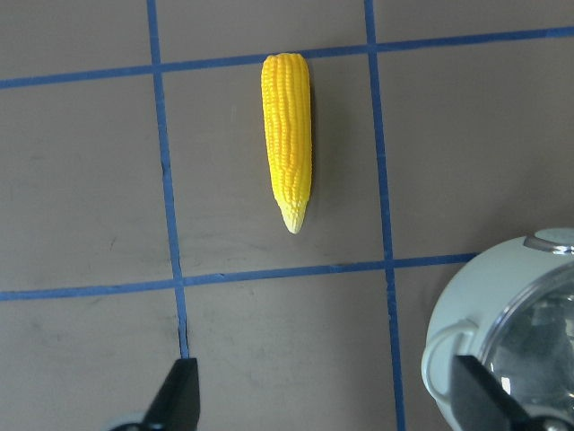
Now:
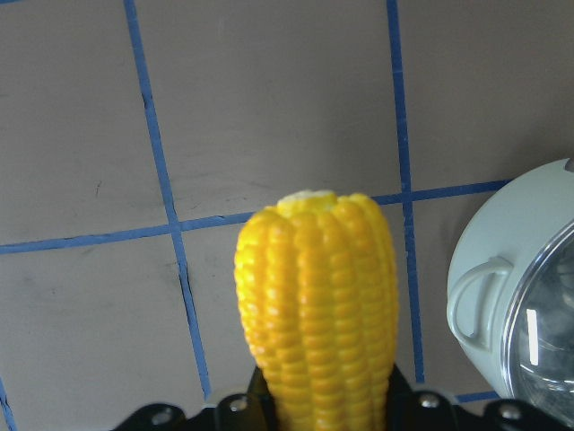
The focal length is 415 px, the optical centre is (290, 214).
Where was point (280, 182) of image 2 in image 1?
[277, 246]
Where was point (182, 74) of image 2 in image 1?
[197, 149]
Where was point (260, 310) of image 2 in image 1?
moved
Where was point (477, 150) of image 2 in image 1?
[451, 226]
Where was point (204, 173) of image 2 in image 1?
[210, 234]
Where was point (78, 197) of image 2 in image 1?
[93, 251]
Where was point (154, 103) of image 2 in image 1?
[171, 172]
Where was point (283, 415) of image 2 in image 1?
moved
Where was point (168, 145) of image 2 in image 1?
[179, 208]
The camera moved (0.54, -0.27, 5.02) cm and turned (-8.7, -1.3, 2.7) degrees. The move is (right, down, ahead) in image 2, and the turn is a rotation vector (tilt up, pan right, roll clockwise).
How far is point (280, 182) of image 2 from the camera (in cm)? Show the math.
Match in image 1: (277, 246)
Lens distortion: small
Corrected for the turn = (277, 246) rotated by (8.7, 1.3, -2.7) degrees = (286, 183)
Disparity in x = 286 - 280 = 6 px, too small to triangulate
Depth by eye ≈ 41.7 cm
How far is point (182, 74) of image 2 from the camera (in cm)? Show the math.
Match in image 1: (197, 149)
Lens distortion: small
Corrected for the turn = (197, 149) rotated by (8.7, 1.3, -2.7) degrees = (199, 87)
Disparity in x = 199 - 182 = 17 px
Pixels from centre = 199 - 290 = -91 px
Depth = (focal length × move right - pixels from centre × move ahead) / disparity = (415 × 0.54 - (-91) × 5.02) / 17 = (224.1 - (-456.82)) / 17 = 680.92 / 17 = 40.1 cm
